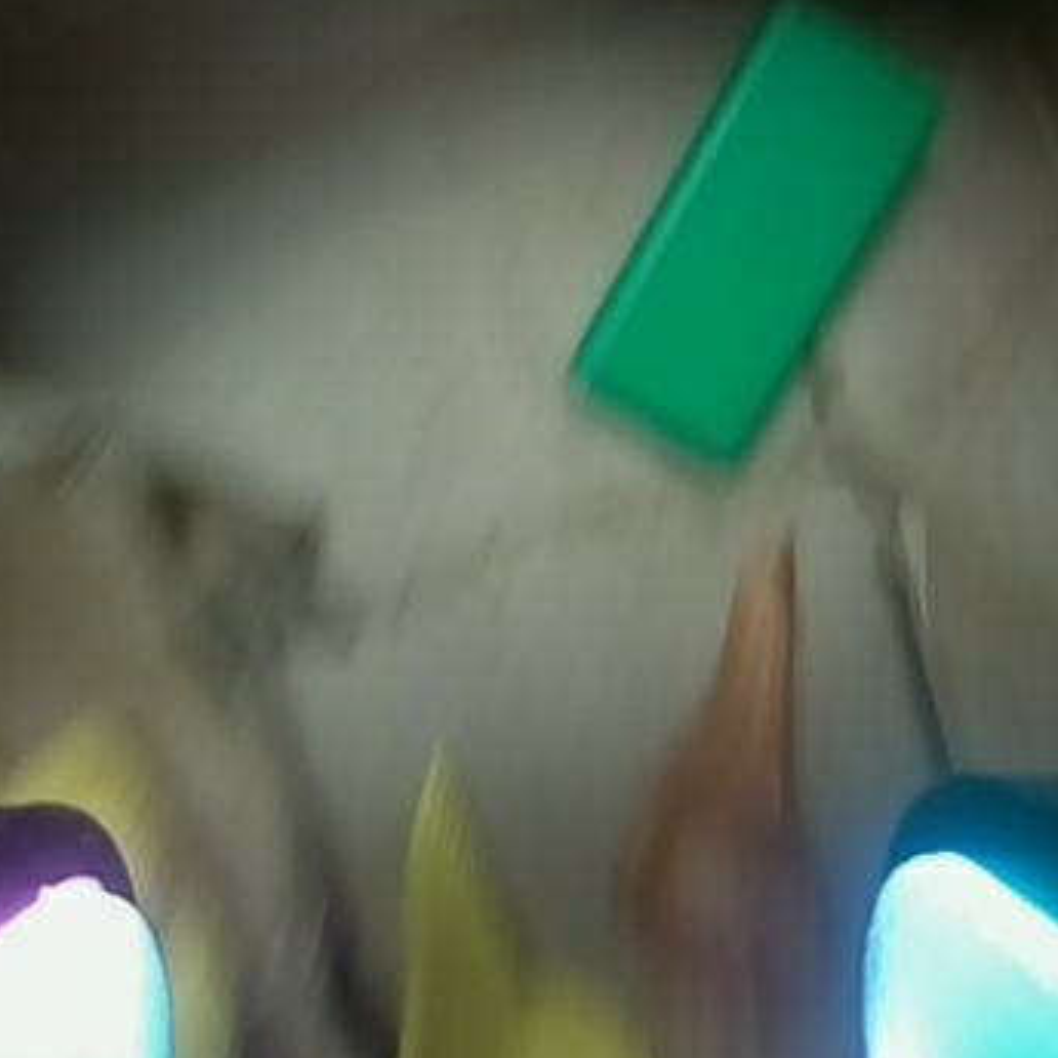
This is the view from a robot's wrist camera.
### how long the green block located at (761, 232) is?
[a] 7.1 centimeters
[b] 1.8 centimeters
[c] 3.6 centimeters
a

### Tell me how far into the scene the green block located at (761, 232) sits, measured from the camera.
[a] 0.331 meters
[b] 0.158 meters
b

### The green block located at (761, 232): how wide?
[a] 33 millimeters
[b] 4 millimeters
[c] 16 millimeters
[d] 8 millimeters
a

